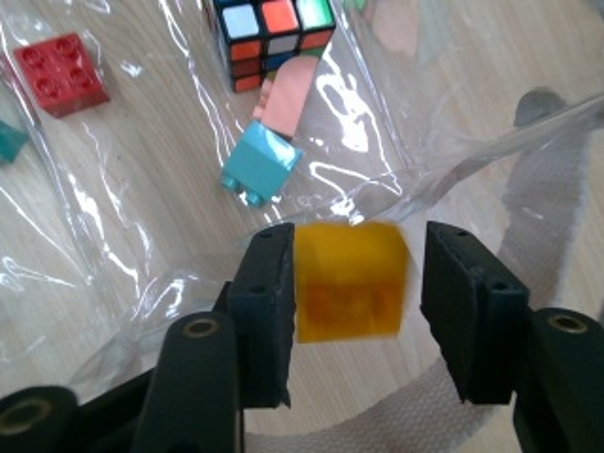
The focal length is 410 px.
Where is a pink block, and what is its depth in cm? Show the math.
Location: (291, 93)
Edge pixels: (271, 129), (297, 58)
Size in the image = sqrt((297 - 271)**2 + (129 - 58)**2) = 76 px
Physical size ~ 4.2 cm
Distance = focal length * physical size / size in the image = 410 * 4.2 / 76 = 22.7 cm
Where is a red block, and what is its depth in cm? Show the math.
Location: (63, 74)
Edge pixels: (32, 88), (91, 62)
Size in the image = sqrt((91 - 32)**2 + (88 - 62)**2) = 64 px
Physical size ~ 3.1 cm
Distance = focal length * physical size / size in the image = 410 * 3.1 / 64 = 19.9 cm
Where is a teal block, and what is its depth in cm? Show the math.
Location: (261, 167)
Edge pixels: (232, 149), (284, 183)
Size in the image = sqrt((284 - 232)**2 + (183 - 149)**2) = 62 px
Physical size ~ 3.3 cm
Distance = focal length * physical size / size in the image = 410 * 3.3 / 62 = 21.8 cm
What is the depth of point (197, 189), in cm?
24.0
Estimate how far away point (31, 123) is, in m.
0.222
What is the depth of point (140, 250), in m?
0.232
